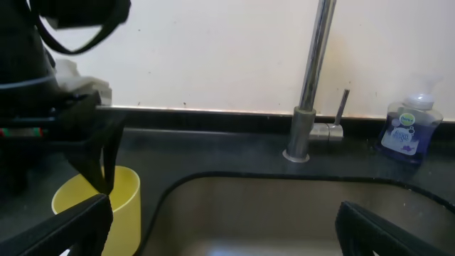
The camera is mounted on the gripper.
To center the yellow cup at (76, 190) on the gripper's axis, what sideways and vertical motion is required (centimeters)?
15.0 left, 8.7 down

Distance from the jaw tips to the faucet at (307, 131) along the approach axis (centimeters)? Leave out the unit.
27.5

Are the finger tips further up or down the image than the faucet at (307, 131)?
down

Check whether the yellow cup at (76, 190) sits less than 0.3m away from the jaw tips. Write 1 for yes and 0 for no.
1

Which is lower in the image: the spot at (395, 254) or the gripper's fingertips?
the spot at (395, 254)

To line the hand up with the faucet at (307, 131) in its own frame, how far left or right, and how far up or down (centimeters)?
13.2 right, 11.4 down

